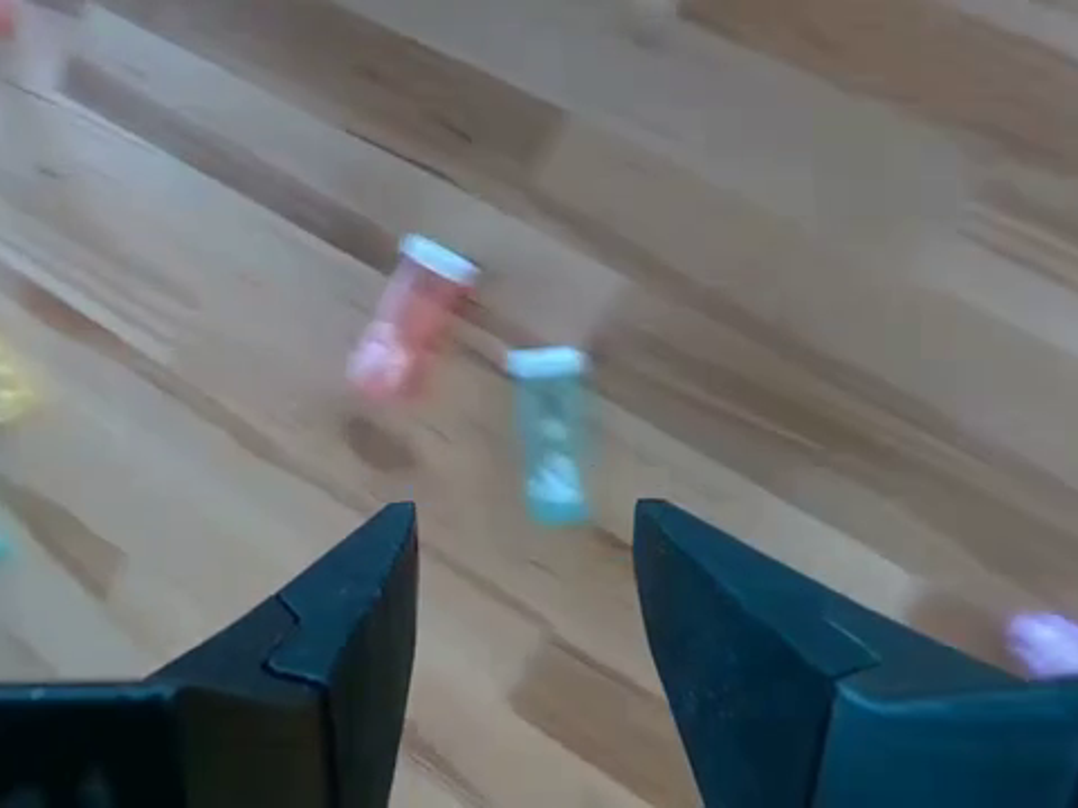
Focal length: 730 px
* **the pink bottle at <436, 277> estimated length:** 69mm.
